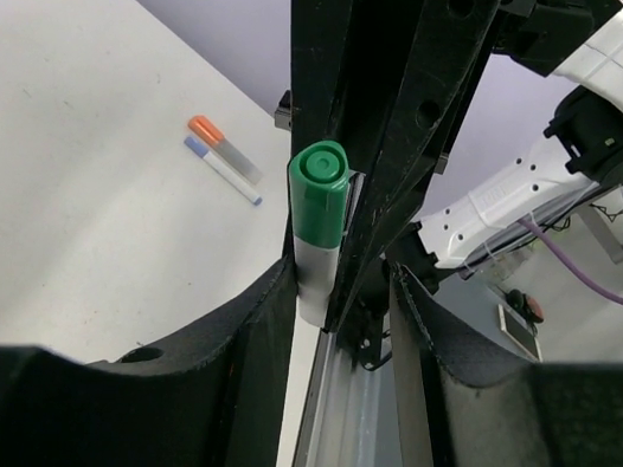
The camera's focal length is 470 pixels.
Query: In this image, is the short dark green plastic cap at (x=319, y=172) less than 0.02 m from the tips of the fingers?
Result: no
